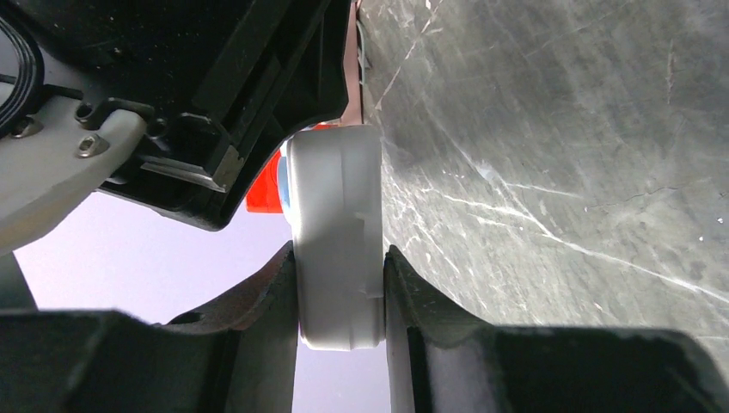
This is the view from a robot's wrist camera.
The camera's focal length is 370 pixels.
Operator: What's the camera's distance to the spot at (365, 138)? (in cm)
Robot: Around 11.6 centimeters.
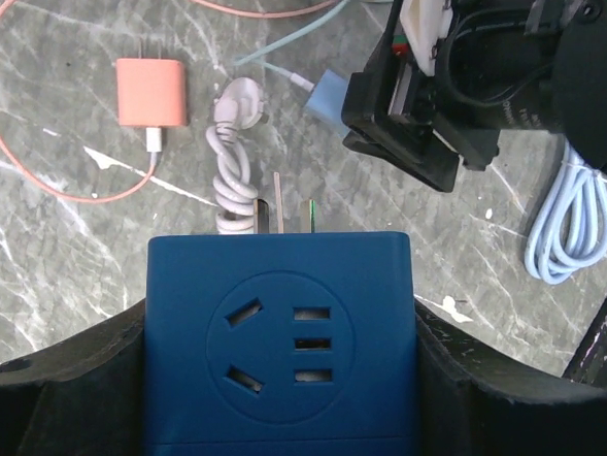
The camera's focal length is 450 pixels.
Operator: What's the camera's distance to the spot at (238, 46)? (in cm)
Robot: Around 31.7 centimeters.
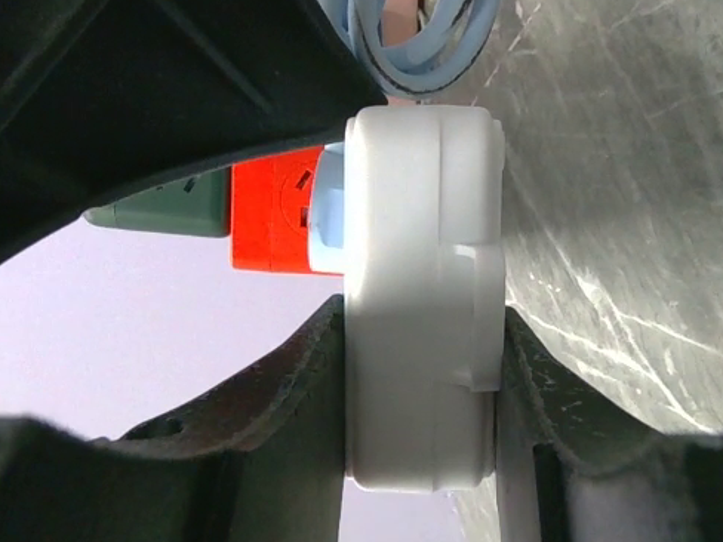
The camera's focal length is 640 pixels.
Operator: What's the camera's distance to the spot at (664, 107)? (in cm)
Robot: Around 18.0 centimeters.
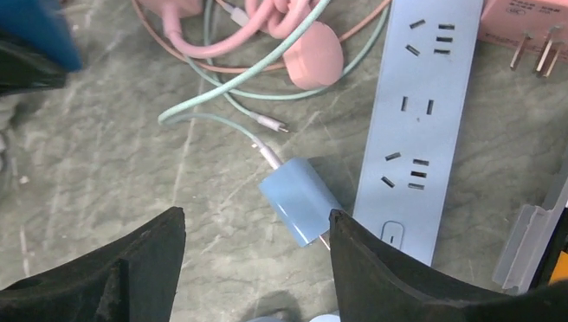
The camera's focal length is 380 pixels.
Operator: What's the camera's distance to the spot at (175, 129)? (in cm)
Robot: Around 26.4 centimeters.
